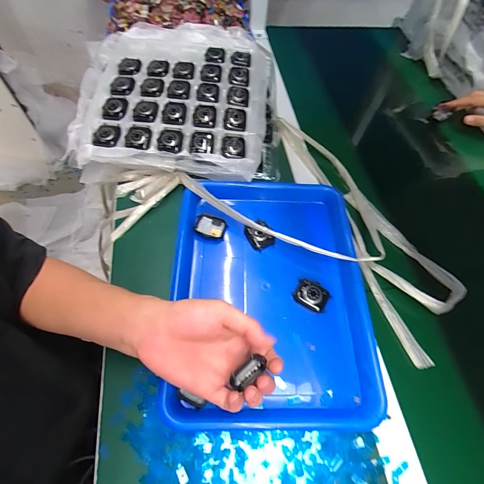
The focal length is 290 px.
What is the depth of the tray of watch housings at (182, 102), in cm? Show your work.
Edges: (77, 103), (272, 102)
Actual span ≈ 35.6 cm
Span in pixels = √((272 − 77)² + (103 − 102)²) = 195 px
Depth = focal length × actual span / span in pixels = 290 × 35.6 / 195 = 52.9 cm
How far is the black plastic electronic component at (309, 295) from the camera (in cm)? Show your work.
Edges: (296, 287), (327, 302)
Actual span ≈ 4.8 cm
Span in pixels = √((327 − 296)² + (302 − 287)²) = 34 px
Depth = focal length × actual span / span in pixels = 290 × 4.8 / 34 = 40.9 cm
